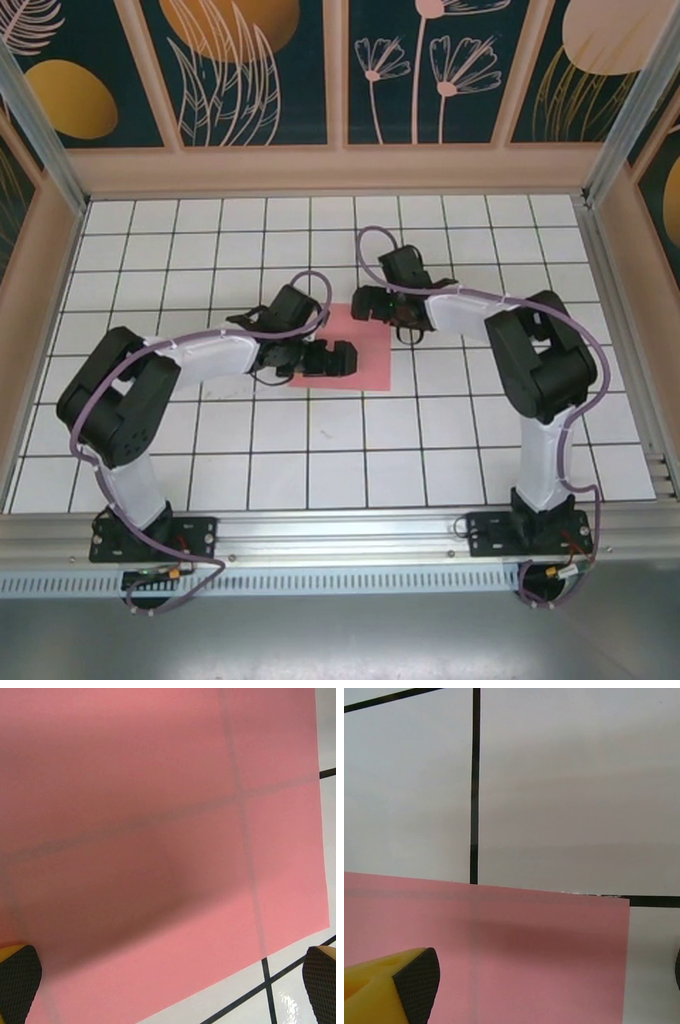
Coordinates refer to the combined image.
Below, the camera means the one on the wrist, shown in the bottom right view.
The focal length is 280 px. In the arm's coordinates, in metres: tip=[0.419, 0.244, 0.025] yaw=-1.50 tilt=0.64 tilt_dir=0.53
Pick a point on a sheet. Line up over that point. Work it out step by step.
Sheet: at (537, 940)
Going straight down, the gripper lands at: (568, 951)
Offset right in the picture ≈ -0.013 m
Offset up in the picture ≈ 0.004 m
Picture right, in the arm's axes = (cos(yaw), sin(yaw)) = (cos(-1.50), sin(-1.50)) = (0.071, -0.997)
Picture up, in the arm's axes = (-sin(yaw), cos(yaw)) = (0.997, 0.071)
Move = offset right · picture right + offset up · picture up = -0.013 · (0.071, -0.997) + 0.004 · (0.997, 0.071) = (0.003, 0.013) m
New position = tip + move = (0.419, 0.244) + (0.003, 0.013) = (0.422, 0.257) m
Length of the move = √(0.003² + 0.013²) = 0.013 m
Lined up before moving (within 0.02 m)? 0.013 < 0.02, so yes
